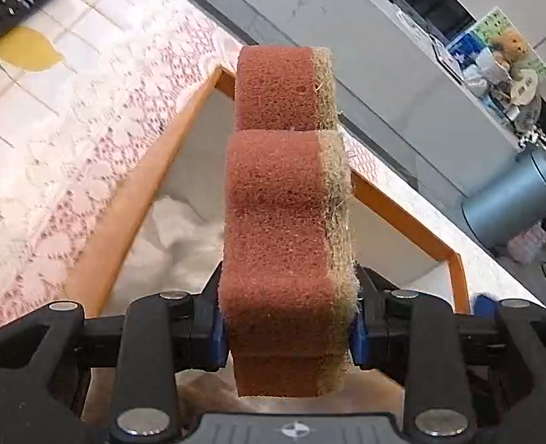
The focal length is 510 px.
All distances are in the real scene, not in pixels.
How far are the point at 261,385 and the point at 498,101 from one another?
191.9cm

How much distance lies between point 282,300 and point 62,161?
23.8cm

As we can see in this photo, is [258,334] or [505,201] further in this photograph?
[505,201]

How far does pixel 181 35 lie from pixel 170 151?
0.294 metres

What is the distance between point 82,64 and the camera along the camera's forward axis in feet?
1.135

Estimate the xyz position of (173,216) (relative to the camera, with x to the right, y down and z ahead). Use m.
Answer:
(-0.059, -0.003, 0.298)

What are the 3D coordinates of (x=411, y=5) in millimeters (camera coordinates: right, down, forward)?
(508, -788, 1699)

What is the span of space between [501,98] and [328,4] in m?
0.780

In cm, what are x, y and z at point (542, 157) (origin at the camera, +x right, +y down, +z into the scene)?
(96.0, -20.7, 162.3)

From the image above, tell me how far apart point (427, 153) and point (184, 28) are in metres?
1.509

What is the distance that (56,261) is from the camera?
0.261 m

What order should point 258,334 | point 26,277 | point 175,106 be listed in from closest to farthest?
point 258,334 < point 26,277 < point 175,106

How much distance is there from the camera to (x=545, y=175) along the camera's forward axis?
1.597 m

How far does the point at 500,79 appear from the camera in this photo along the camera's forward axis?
1702 mm

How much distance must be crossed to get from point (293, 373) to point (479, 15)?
1897mm

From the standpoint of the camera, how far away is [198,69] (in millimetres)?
440

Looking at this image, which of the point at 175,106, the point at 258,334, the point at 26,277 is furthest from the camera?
the point at 175,106

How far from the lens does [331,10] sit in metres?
1.521

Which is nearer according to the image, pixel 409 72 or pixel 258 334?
pixel 258 334

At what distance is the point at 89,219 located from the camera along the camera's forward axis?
0.952 ft

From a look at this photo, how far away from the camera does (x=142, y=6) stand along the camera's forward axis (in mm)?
434

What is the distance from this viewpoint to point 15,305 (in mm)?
231
